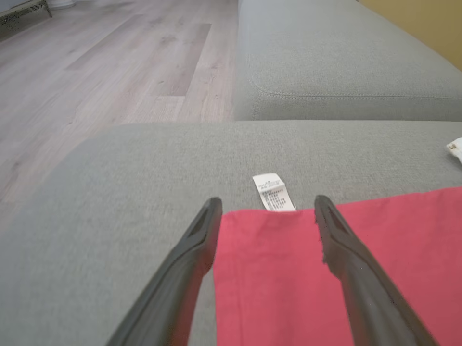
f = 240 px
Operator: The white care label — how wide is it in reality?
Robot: 1.1 inches
